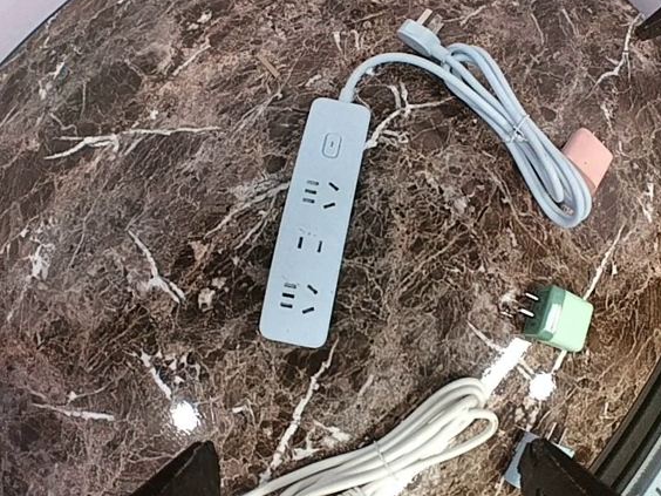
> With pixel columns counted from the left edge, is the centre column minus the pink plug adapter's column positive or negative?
negative
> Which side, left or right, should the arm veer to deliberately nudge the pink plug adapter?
right
